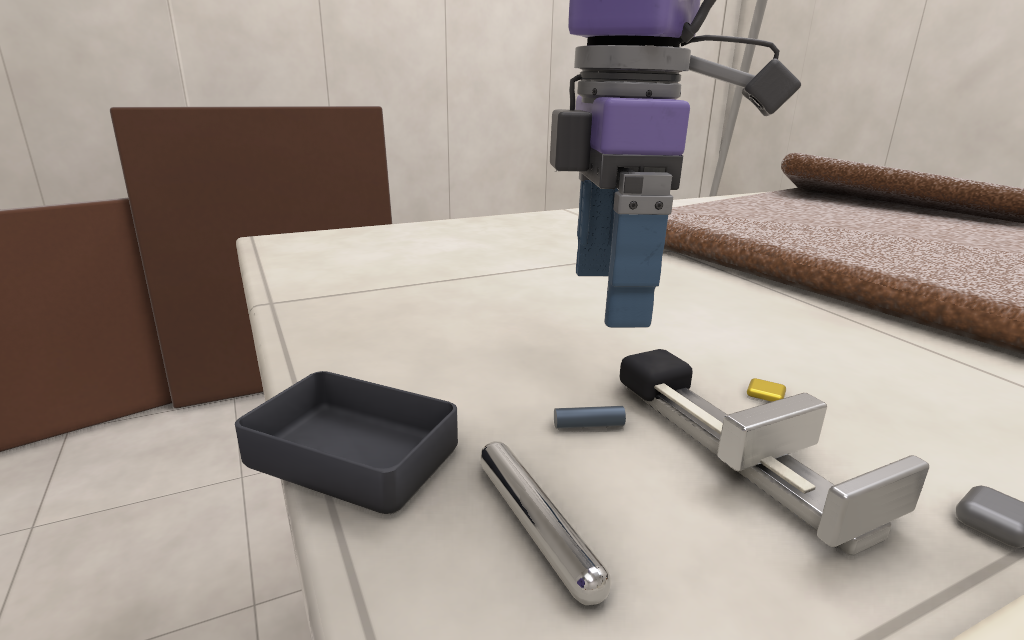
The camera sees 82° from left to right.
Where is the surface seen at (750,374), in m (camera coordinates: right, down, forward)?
(0.223, 0.051, 0.552)

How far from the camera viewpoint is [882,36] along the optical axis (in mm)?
2421

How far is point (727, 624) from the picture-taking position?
29.8 cm

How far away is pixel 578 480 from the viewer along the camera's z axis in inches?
15.85

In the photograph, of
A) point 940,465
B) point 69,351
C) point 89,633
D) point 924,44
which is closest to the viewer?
point 940,465

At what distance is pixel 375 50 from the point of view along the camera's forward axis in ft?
7.71

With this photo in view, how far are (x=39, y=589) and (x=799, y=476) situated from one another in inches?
59.02

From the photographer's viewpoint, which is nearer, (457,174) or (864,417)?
(864,417)

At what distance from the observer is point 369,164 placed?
192.9 centimetres

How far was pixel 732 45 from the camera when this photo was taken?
3.08 metres

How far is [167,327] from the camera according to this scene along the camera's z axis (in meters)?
1.79

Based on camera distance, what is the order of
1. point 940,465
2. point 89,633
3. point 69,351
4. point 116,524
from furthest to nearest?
point 69,351 > point 116,524 > point 89,633 > point 940,465

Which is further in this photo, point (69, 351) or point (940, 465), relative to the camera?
point (69, 351)

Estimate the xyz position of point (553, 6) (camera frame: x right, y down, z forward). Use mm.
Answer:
(183, -1380, 2599)

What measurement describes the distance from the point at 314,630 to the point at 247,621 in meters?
1.05

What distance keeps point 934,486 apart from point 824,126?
276.3 centimetres

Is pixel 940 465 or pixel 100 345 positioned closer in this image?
pixel 940 465

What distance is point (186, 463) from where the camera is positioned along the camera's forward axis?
5.290ft

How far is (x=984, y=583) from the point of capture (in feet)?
1.07

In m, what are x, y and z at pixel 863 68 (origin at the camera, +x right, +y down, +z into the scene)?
(1.494, -1.069, 2.510)

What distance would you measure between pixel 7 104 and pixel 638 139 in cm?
241.5

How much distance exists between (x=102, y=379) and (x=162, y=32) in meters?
1.20

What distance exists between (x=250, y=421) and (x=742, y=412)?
33.5 cm
